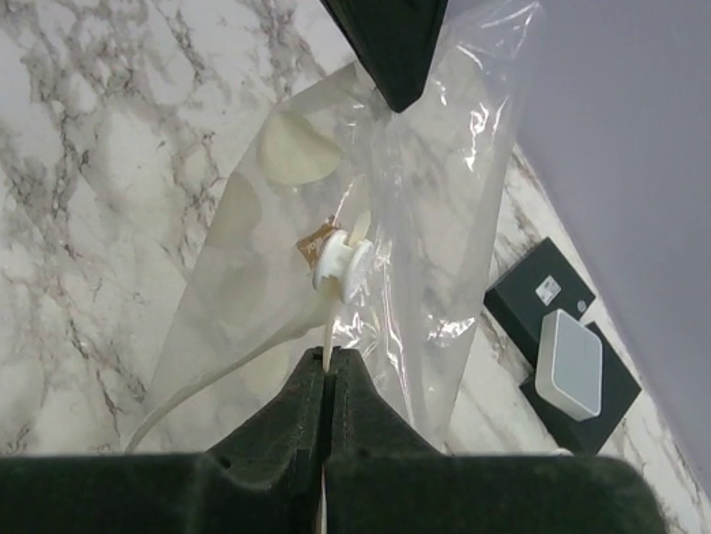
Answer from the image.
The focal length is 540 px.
[INFO] pixel [474, 394] distance to camera (centimeters): 52
[INFO] which nearer pixel [285, 422] or pixel [298, 41]: pixel [285, 422]
[INFO] spatial distance pixel [130, 424] to pixel [673, 57] (centimeters): 70
[INFO] distance from camera to pixel [130, 424] (centimeters): 35
[INFO] distance from camera to pixel [673, 57] (centimeters): 64
[INFO] camera depth of pixel [109, 406] (centimeters): 35
[INFO] pixel [685, 497] distance from lens (centimeters): 61
